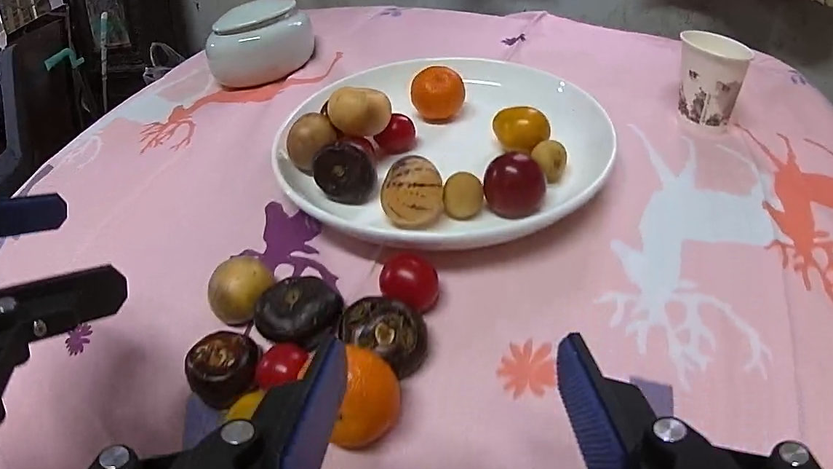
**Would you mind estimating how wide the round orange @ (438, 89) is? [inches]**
1.8 in.

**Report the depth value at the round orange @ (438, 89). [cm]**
34.9 cm.

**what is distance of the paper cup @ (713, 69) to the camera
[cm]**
32.1 cm.

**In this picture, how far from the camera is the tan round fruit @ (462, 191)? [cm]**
27.2 cm.

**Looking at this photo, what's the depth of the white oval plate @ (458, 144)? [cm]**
35.1 cm.

